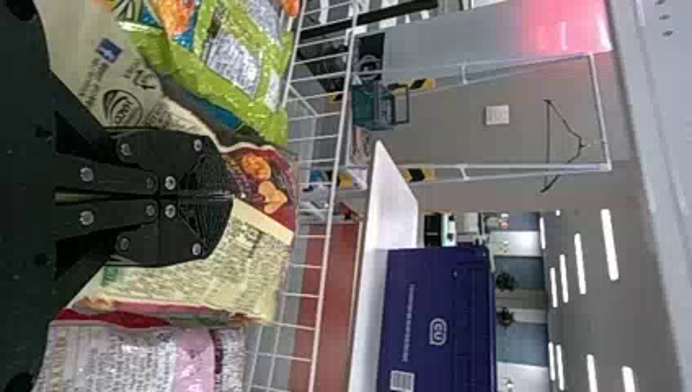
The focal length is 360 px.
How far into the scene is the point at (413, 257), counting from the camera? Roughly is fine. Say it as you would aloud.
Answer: Forty-six inches.
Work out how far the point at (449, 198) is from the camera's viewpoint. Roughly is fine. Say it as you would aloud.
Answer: Ninety-nine inches.
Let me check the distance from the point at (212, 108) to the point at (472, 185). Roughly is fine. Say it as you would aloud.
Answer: Eighty-eight inches.
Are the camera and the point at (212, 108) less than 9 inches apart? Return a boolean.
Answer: False
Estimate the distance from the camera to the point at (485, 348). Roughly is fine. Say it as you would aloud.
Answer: Thirty-seven inches.
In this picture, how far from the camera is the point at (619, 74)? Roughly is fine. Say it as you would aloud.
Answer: Eleven inches.
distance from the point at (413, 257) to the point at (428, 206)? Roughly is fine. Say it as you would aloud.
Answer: Sixty-two inches.
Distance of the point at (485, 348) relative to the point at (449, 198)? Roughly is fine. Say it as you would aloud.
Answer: Sixty-five inches.
